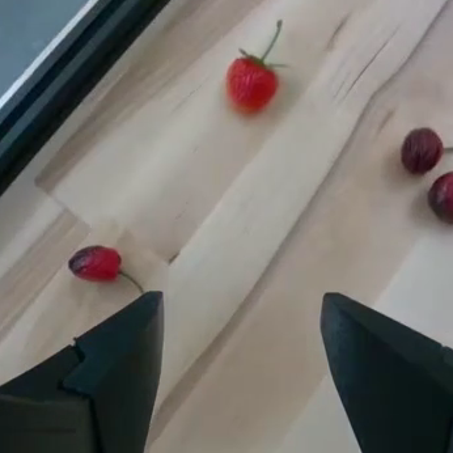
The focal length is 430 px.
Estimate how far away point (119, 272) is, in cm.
20.8
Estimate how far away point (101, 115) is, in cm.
23.2
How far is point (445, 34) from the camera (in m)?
0.22
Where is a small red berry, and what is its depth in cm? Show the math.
Position in the image: (96, 265)
Endpoints: (68, 263), (121, 263)
Span in the image = 121 − 68 = 53 px
Physical span ≈ 2.4 cm
Distance = focal length × physical span ÷ span in the image = 430 × 2.4 ÷ 53 = 19.5 cm
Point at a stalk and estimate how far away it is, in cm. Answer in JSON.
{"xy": [274, 42], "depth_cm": 22.3}
